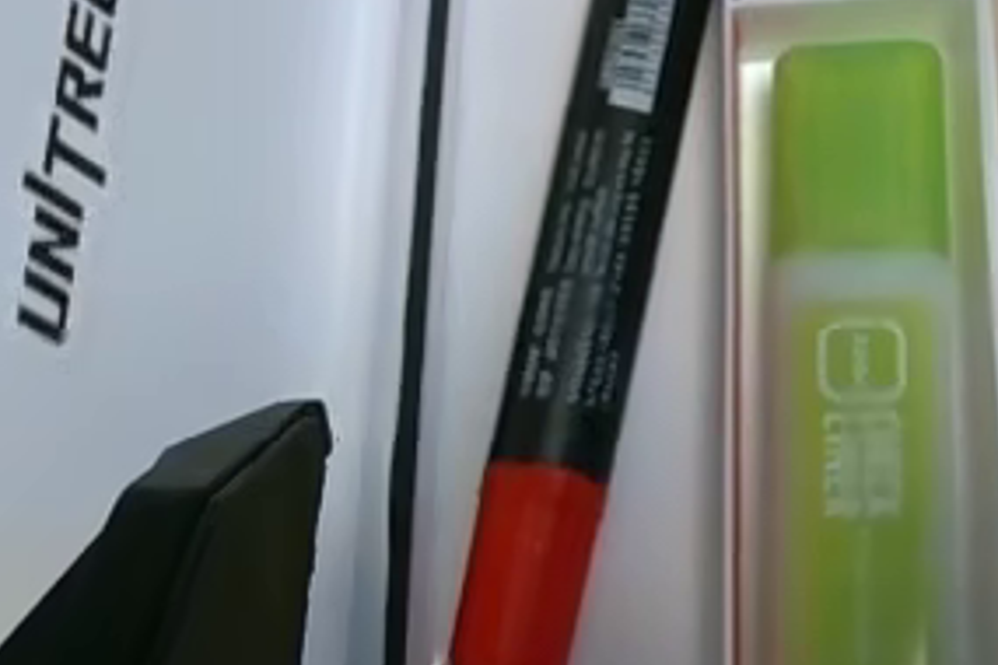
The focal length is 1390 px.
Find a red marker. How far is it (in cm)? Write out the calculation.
Pixel: (576, 313)
Endpoints: (525, 293), (642, 318)
Apparent size = sqrt((642 - 525)^2 + (318 - 293)^2) = 120 px
Physical size: about 1.7 cm
Depth = focal length * physical size / apparent size = 1390 * 1.7 / 120 = 19.7 cm
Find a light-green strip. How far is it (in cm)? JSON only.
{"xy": [863, 425], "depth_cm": 18.5}
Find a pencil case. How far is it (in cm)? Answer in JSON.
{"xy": [26, 246], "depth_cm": 16.5}
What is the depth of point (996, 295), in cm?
19.5
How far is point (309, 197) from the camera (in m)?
0.20
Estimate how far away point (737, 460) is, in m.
0.19
